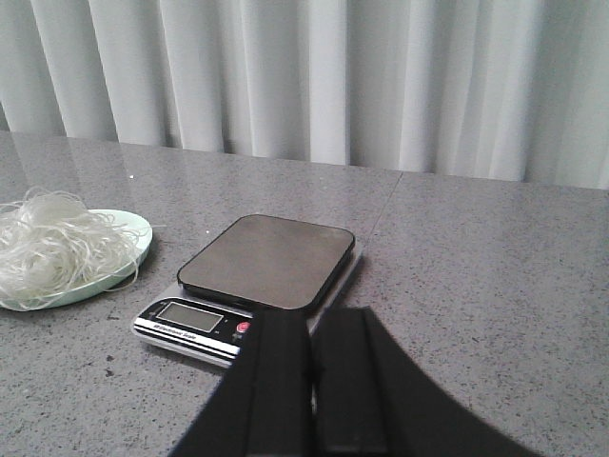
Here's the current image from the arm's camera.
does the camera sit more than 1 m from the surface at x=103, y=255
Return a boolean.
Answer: false
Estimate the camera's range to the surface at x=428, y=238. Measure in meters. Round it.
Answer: ~0.55 m
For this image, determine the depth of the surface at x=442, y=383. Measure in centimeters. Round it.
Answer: ~36 cm
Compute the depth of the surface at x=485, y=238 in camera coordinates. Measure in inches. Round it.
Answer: ~21 in
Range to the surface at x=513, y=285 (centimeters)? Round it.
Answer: ~47 cm
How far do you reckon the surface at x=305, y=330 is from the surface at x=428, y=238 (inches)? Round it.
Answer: ~19 in
